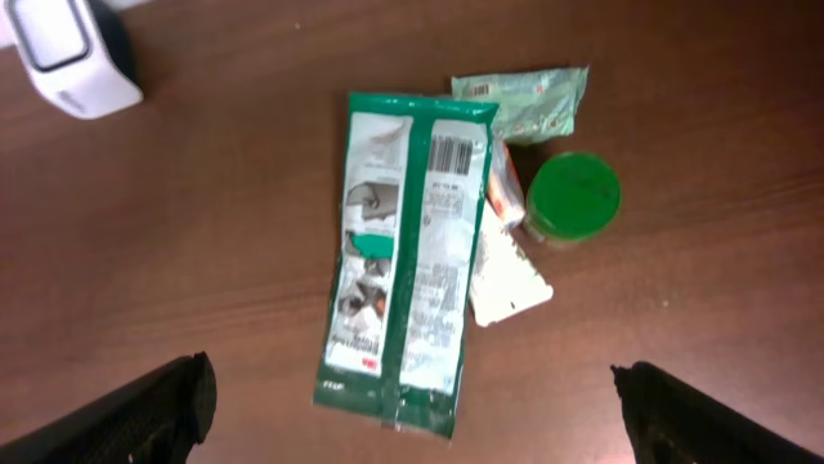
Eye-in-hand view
Where does the barcode located at (451, 154) sit, left or right, with respect to the gripper? Use a full sentence.
With the gripper as reference, the barcode located at (451, 154) sits to the right.

Give the horizontal offset in the image from the fingertips to the green packet located at (419, 143). Report lengths in cm. Use a full sentence.
The left/right displacement of the green packet located at (419, 143) relative to the tool tip is 0.7 cm to the right.

